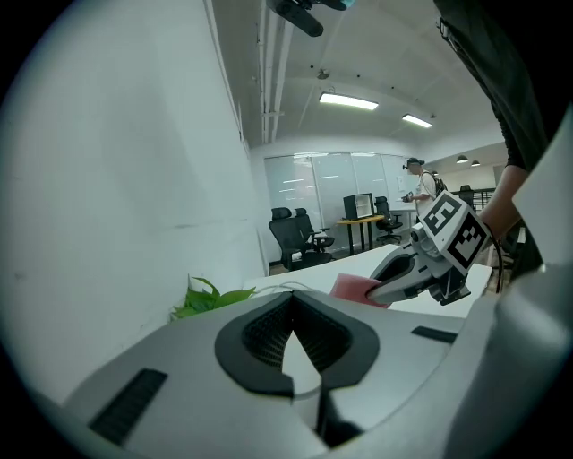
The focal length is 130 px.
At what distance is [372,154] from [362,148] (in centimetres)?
39.1

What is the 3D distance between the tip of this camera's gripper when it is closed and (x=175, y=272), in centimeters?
25.8

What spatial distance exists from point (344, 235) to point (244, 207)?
2635mm

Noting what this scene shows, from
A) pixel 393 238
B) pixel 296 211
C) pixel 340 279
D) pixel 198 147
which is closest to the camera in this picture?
pixel 340 279

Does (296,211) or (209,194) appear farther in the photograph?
(296,211)

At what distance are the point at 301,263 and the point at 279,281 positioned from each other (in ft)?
3.590

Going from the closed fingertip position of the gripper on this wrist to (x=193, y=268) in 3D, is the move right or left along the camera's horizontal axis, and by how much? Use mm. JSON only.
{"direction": "left", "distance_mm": 240}

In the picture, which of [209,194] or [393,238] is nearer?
[209,194]

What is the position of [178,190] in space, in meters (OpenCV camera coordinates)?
(-0.266, -0.092, 0.268)

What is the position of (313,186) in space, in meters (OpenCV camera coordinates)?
(0.572, -0.962, 2.952)

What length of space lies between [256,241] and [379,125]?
463.4 centimetres

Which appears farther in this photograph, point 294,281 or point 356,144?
point 356,144

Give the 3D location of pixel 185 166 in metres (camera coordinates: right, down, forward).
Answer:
(-0.287, -0.174, 0.304)

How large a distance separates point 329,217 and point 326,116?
250.0 cm

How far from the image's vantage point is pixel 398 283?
0.487 feet

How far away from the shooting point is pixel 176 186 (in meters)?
0.261

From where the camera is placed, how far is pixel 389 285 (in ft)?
0.521

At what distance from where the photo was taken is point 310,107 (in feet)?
7.877

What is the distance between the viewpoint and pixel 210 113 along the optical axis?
1.615 ft

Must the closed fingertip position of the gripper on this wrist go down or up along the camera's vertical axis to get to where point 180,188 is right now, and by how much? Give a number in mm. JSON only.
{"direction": "up", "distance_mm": 152}

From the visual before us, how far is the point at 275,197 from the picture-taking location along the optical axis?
9.263 feet

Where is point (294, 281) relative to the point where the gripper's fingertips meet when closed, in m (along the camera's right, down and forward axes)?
(0.015, 0.172, 0.435)

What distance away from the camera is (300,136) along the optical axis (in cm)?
278.3

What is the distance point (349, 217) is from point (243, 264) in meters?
2.404

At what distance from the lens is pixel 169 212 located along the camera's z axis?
0.229 metres

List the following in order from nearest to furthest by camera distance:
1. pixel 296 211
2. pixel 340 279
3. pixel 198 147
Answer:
1. pixel 340 279
2. pixel 198 147
3. pixel 296 211

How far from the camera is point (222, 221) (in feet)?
1.837
